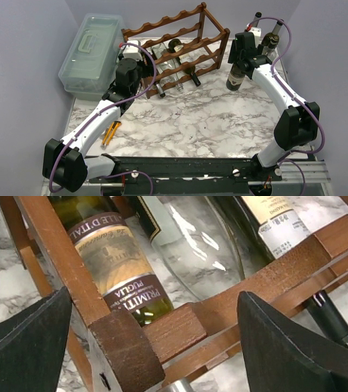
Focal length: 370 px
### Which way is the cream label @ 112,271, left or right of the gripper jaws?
For the cream label @ 112,271, it's left.

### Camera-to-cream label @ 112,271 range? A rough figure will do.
Depth: 340 mm.

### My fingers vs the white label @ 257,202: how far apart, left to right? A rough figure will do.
104 mm right to line up with the white label @ 257,202.

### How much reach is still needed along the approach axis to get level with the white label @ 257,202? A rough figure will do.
It's 228 mm.

